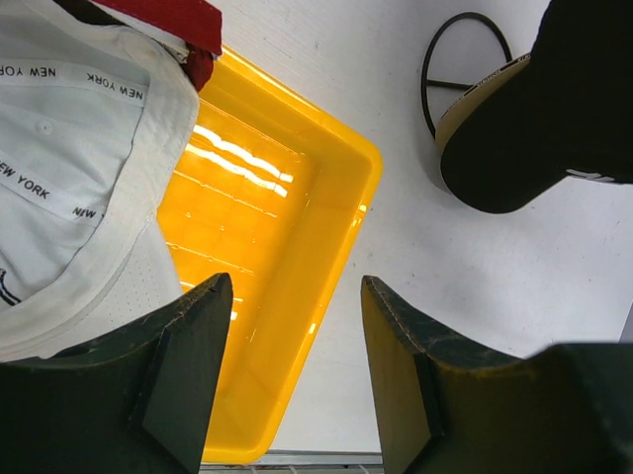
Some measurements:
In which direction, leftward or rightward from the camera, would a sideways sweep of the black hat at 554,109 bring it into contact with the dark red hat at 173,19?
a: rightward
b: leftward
b
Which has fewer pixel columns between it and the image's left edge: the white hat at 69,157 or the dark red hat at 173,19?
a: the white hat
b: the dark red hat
a
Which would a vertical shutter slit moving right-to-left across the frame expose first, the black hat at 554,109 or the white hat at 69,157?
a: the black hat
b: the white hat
a
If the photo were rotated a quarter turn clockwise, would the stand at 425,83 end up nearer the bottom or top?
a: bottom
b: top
a
